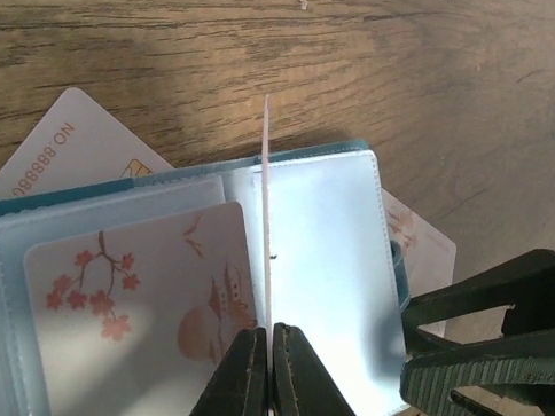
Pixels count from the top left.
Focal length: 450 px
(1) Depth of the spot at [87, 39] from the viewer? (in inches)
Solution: 4.2 in
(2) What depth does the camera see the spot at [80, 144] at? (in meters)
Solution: 0.105 m
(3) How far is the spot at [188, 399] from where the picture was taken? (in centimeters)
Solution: 10.7 cm
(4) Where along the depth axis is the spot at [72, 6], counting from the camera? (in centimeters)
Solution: 10.4 cm
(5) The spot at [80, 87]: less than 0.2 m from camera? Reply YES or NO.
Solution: YES
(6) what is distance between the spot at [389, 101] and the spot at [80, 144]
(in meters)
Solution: 0.142 m
